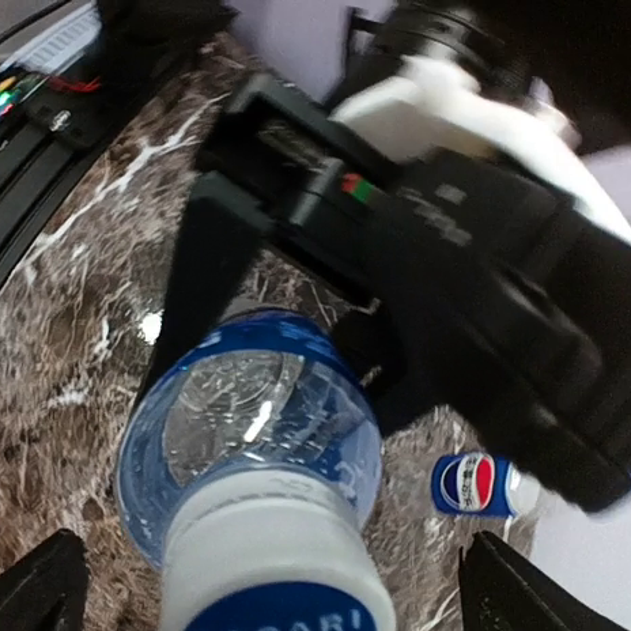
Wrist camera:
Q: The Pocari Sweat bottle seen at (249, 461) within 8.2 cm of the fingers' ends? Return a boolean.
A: True
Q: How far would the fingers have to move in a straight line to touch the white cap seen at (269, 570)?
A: That's about 0.054 m.
